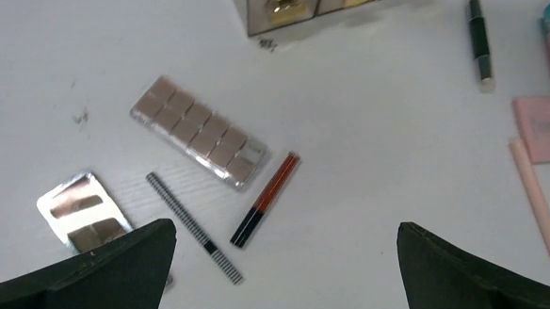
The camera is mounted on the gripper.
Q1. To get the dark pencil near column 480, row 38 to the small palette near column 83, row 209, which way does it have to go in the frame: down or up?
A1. Down.

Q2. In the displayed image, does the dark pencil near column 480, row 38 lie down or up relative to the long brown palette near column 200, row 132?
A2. Up.

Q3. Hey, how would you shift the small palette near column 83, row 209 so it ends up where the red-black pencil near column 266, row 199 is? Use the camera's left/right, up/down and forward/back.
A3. Right 6.4 inches / up 0.3 inches / forward 0.6 inches.

